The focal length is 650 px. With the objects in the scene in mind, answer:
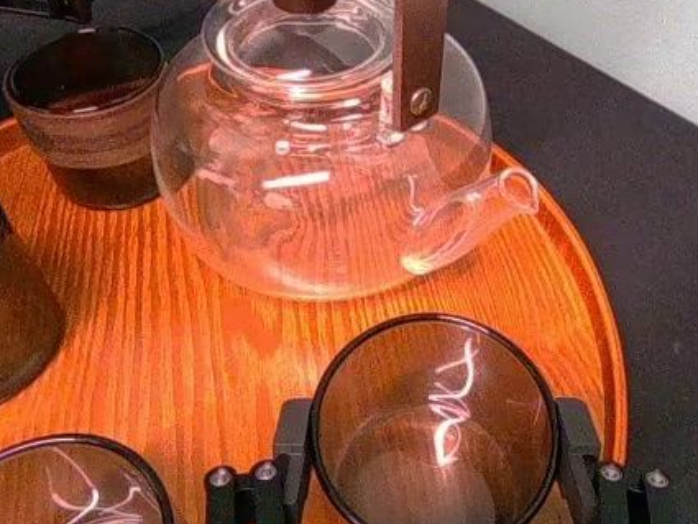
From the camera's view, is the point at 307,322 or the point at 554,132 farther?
the point at 554,132

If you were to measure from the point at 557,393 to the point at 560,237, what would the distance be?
0.254ft

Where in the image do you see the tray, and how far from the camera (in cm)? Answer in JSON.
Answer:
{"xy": [237, 349], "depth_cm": 26.7}

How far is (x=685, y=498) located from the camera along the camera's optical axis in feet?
0.72

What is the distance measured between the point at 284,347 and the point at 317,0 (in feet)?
0.44

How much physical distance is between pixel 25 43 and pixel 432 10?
0.34 meters

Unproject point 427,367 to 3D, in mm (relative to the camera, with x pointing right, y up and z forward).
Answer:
(25, -32, 200)

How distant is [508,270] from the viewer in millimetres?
284

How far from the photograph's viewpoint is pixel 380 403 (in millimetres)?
204

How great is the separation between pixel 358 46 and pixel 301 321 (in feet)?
0.37

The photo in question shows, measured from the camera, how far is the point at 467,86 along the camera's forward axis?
25.3 cm

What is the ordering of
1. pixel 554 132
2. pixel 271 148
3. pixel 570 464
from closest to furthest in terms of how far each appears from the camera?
pixel 570 464
pixel 271 148
pixel 554 132

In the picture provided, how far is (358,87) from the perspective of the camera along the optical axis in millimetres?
223

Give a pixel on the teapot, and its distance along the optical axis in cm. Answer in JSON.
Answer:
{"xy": [317, 176], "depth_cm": 23.1}

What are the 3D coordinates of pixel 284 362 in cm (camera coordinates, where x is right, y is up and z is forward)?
(-2.5, -3.9, 26.2)

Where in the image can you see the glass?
(436, 439)

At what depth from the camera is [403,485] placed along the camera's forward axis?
0.20 metres

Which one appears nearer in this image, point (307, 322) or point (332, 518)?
point (332, 518)

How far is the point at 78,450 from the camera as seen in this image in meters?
0.18

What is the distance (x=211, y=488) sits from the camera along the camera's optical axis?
0.510ft
